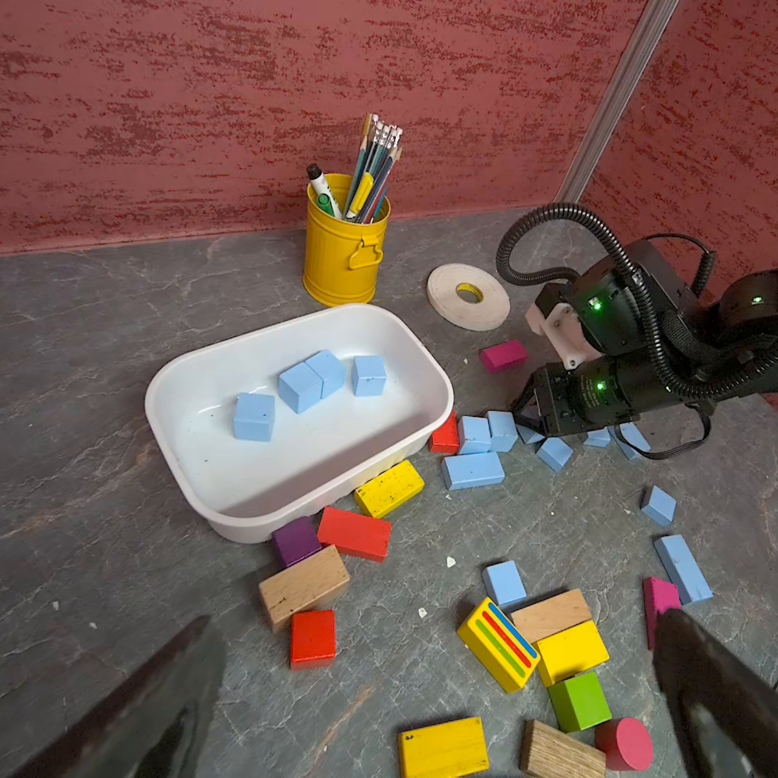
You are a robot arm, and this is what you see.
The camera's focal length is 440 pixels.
Q1. Does the blue block at (671, 546) lie closer than 30 inches to the tips of the claw?
A1. Yes.

Q2. Gripper fingertips — closer to the wooden block at (308, 585) or the white tray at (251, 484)? Reply in plain English.
A2. The wooden block is nearer.

Q3. I need the distance between the fingertips and the red block at (360, 536). Reply in plain English.
A3. 11.5 inches from the fingertips.

